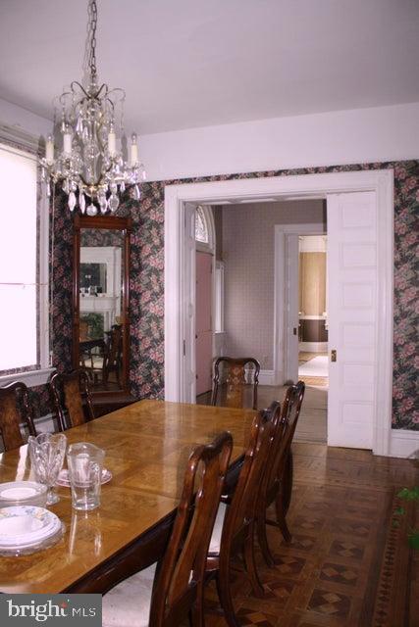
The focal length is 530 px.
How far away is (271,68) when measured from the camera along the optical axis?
148 inches

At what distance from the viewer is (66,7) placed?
117 inches

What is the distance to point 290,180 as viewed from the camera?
16.1 ft

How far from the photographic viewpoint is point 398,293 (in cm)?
464

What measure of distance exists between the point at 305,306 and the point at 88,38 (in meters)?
10.9

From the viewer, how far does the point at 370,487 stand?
3961 mm

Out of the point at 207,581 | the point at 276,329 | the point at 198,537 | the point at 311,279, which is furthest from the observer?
the point at 311,279

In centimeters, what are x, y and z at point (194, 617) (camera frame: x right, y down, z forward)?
(-5, 107, 186)

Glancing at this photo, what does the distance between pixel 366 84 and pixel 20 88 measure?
2.71 metres

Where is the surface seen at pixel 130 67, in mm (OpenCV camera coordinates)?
(-560, -1762, 3764)

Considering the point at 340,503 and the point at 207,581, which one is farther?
the point at 340,503

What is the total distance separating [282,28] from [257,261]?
553 cm

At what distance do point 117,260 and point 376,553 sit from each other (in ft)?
11.6

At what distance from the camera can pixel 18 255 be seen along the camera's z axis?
4.55 metres

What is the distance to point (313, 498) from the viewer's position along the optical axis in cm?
376

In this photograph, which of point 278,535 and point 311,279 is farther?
point 311,279

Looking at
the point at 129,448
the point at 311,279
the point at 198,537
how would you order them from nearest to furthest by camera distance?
the point at 198,537 < the point at 129,448 < the point at 311,279

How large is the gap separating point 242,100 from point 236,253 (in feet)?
14.7

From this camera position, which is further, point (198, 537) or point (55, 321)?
point (55, 321)

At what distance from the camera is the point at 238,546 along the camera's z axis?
7.42ft

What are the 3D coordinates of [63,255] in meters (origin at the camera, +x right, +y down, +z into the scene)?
(-1.42, -0.57, 5.13)

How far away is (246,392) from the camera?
7.63m

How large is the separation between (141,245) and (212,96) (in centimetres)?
174
